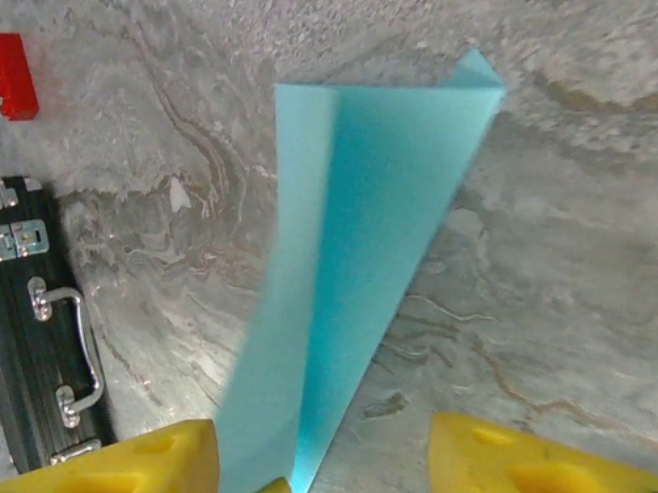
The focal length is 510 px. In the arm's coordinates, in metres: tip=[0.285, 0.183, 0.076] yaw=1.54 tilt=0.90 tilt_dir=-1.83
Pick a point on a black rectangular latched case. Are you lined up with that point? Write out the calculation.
Black rectangular latched case: at (29, 312)
Spot straight below the gripper: (509, 341)
Error right in the picture ≈ -0.387 m
Error up in the picture ≈ -0.096 m (as if seen from straight overhead; perspective puts the point's pixel above the landing spot)
Picture right, in the arm's axes = (cos(yaw), sin(yaw)) = (cos(1.54), sin(1.54)) = (0.031, 1.000)
Picture up, in the arm's axes = (-sin(yaw), cos(yaw)) = (-1.000, 0.031)
Move = error right × picture right + error up × picture up = -0.387 × (0.031, 1.000) + (-0.096) × (-1.000, 0.031) = (0.084, -0.390) m
New position = tip + move = (0.285, 0.183) + (0.084, -0.390) = (0.369, -0.207) m
Length of the move = √(0.084² + (-0.390)²) = 0.399 m
Lined up (within 0.02 m)? 0.399 ≥ 0.02, so no
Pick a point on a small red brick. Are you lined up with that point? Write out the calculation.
Small red brick: at (11, 78)
Spot straight below the gripper: (509, 341)
Error right in the picture ≈ -0.426 m
Error up in the picture ≈ 0.089 m
Picture right, in the arm's axes = (cos(yaw), sin(yaw)) = (cos(1.54), sin(1.54)) = (0.031, 1.000)
Picture up, in the arm's axes = (-sin(yaw), cos(yaw)) = (-1.000, 0.031)
Move = error right × picture right + error up × picture up = -0.426 × (0.031, 1.000) + 0.089 × (-1.000, 0.031) = (-0.102, -0.423) m
New position = tip + move = (0.285, 0.183) + (-0.102, -0.423) = (0.183, -0.240) m
Length of the move = √((-0.102)² + (-0.423)²) = 0.435 m
Lined up (within 0.02 m)? 0.435 ≥ 0.02, so no
